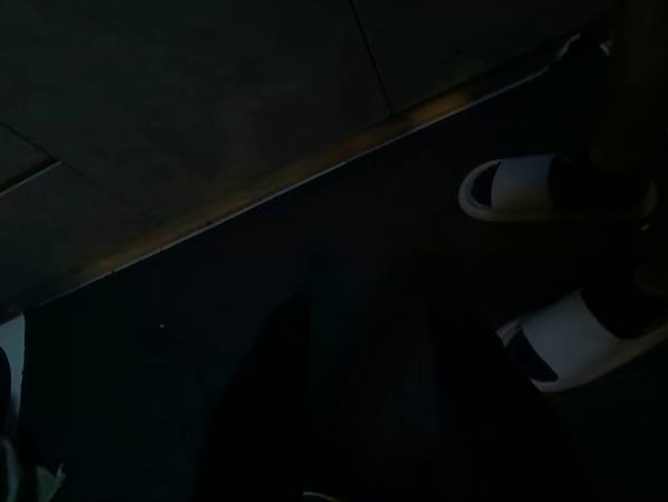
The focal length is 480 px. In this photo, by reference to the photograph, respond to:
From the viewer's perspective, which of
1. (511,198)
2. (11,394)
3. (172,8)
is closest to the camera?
(172,8)

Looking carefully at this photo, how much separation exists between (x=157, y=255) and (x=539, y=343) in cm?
68.0

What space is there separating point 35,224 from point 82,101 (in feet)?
0.88

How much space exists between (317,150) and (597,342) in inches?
19.28

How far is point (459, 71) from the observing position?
72.0 centimetres

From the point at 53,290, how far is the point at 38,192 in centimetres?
30.4

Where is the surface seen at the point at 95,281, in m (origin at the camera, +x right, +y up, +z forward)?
(-0.471, -0.059, 0.924)

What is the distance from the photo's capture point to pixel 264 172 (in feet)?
2.58

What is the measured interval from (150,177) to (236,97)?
19.9 cm

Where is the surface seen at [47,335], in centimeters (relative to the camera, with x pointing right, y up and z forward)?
(-56.5, -16.6, 92.1)

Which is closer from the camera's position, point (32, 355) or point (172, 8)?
point (172, 8)

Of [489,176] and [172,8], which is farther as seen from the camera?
[489,176]

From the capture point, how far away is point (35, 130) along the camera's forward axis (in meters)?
0.60

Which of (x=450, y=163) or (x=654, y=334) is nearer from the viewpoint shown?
(x=654, y=334)

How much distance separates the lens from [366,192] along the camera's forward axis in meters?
0.78

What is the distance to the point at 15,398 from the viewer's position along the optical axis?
892mm

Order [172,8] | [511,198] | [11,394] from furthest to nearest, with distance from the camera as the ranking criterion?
[11,394] > [511,198] > [172,8]

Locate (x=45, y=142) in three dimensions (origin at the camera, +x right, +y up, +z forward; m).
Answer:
(-0.383, 0.145, 0.615)

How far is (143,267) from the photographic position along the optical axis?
0.90 meters

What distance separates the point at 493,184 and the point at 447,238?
10.7 centimetres

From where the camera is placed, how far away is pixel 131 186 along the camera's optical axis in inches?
28.51

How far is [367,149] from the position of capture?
2.666 feet

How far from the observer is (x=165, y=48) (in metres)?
0.54
